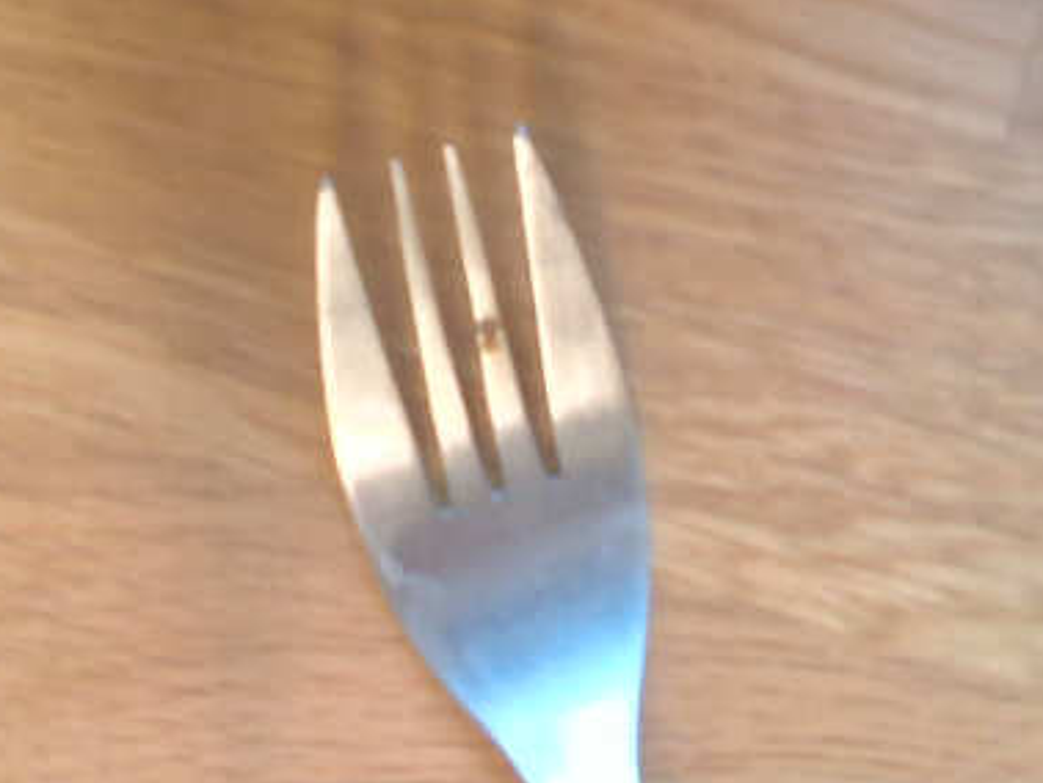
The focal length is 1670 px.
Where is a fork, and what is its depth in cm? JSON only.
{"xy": [520, 583], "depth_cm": 17.1}
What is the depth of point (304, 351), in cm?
17.1
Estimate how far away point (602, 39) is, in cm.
17.2
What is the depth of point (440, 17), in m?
0.171
